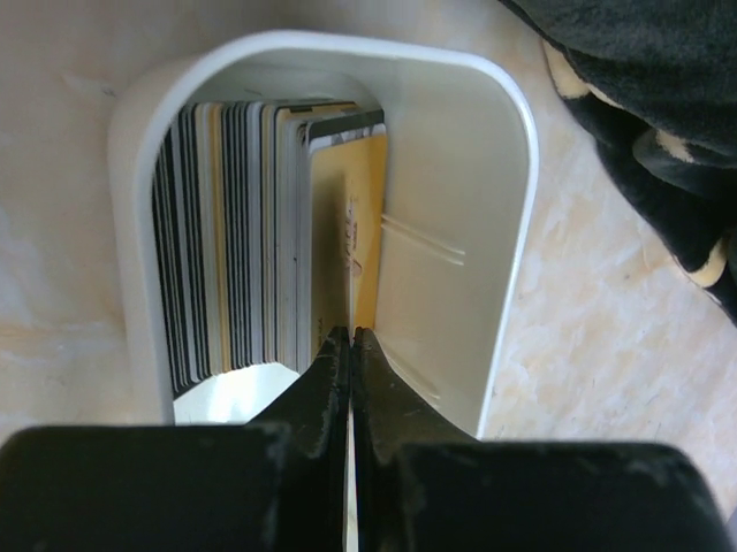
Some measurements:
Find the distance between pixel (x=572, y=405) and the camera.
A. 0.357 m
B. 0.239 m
A.
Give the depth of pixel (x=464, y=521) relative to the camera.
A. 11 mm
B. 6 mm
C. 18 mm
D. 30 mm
D.
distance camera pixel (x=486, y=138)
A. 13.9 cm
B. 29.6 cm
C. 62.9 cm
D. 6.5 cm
A.
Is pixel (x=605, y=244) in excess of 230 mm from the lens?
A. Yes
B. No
A.
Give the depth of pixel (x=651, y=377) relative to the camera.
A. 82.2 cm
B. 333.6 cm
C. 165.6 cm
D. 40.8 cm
D.
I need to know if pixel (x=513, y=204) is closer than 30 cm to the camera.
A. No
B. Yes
B.
